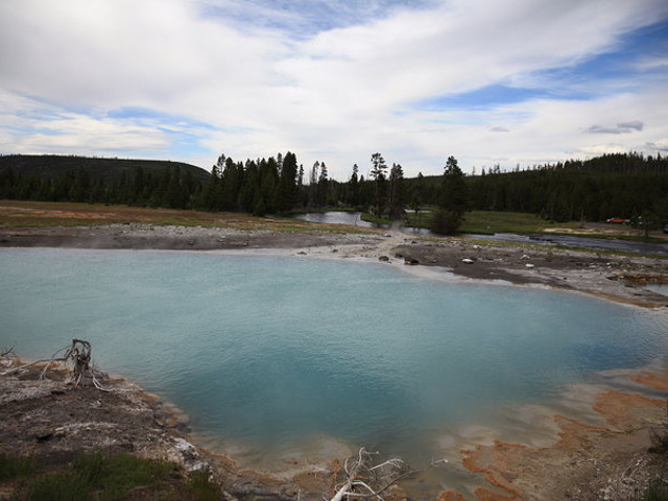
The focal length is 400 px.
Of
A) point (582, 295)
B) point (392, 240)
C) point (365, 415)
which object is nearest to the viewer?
point (365, 415)

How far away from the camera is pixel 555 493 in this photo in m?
7.45

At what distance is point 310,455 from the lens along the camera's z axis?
853cm

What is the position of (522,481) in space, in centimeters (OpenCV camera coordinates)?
(355, 437, 780)

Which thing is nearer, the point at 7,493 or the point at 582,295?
the point at 7,493

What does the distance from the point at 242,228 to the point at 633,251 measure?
45388 mm

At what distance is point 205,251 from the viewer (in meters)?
35.0

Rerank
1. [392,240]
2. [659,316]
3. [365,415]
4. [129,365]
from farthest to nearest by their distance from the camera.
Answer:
[392,240] > [659,316] > [129,365] > [365,415]

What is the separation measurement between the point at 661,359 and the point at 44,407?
19208mm

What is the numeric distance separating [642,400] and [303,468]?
32.4 feet

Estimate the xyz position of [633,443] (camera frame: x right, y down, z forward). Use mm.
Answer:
(6581, 4247, 9200)

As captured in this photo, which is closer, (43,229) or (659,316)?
(659,316)

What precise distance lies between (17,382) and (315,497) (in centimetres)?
812

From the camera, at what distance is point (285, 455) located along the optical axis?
8.51 m

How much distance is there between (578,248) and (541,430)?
39069 mm

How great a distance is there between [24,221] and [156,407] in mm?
44097

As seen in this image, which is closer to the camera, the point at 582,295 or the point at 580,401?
the point at 580,401

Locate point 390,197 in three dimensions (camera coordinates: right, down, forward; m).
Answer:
(11.07, -10.36, 80.00)

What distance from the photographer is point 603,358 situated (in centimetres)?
1519

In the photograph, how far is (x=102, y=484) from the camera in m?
5.93

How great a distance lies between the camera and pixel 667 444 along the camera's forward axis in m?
8.23

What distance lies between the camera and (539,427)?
33.0 feet

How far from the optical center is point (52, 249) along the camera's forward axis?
31867 millimetres
